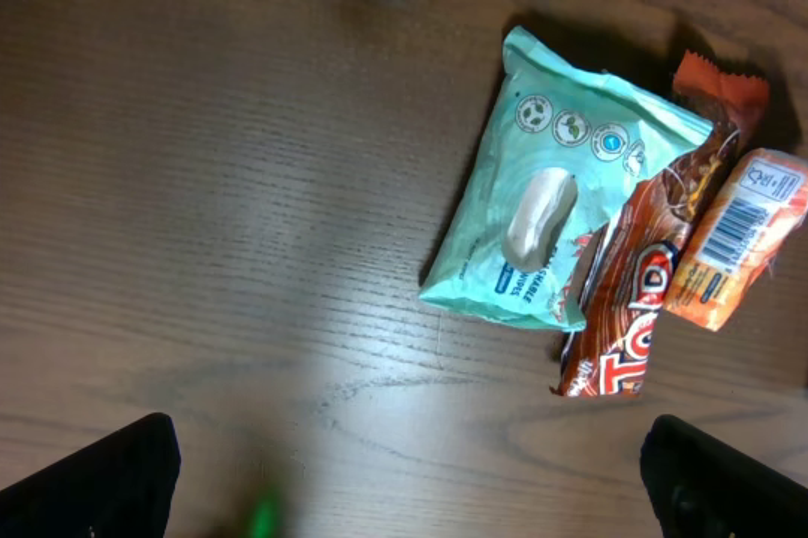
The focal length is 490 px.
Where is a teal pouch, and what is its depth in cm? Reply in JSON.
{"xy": [549, 189], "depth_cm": 18.9}
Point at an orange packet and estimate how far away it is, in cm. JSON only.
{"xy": [741, 238], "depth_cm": 20.5}
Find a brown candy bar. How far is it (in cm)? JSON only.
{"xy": [630, 292], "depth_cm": 22.0}
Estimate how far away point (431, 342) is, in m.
0.268
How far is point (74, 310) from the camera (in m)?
0.251
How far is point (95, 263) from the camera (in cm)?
23.9
